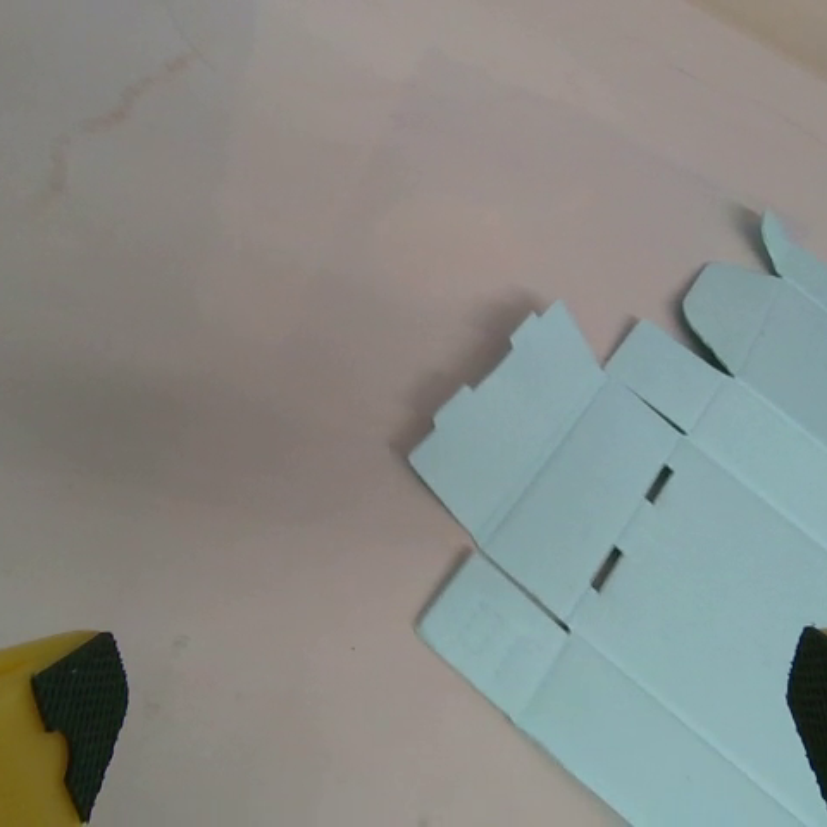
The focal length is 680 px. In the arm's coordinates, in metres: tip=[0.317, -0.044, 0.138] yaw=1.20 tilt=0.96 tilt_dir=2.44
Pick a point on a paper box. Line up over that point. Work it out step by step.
Paper box: at (738, 534)
Spot straight below the gripper: (278, 699)
Error right in the picture: about 0.192 m
Error up in the picture: about 0.067 m
Picture right, in the arm's axes = (cos(yaw), sin(yaw)) = (cos(1.20), sin(1.20)) = (0.362, 0.932)
Picture up, in the arm's axes = (-sin(yaw), cos(yaw)) = (-0.932, 0.362)
Move = error right * picture right + error up * picture up = 0.192 * (0.362, 0.932) + 0.067 * (-0.932, 0.362) = (0.007, 0.203) m
Target = tip + move = (0.317, -0.044) + (0.007, 0.203) = (0.324, 0.159) m
Length of the move = sqrt(0.007^2 + 0.203^2) = 0.203 m
Lined up before moving (within 0.02 m)? 0.203 >= 0.02, so no
